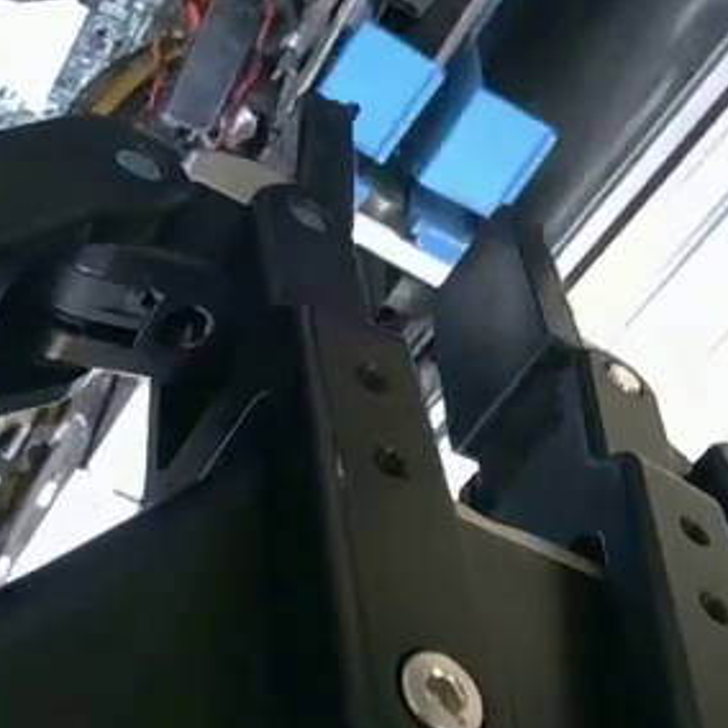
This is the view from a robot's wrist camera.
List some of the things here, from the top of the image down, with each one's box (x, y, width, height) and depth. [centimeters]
- blue plastic drive bracket: [318, 23, 125, 138], 22.1 cm
- blue plastic drive bracket: [410, 67, 146, 151], 22.8 cm

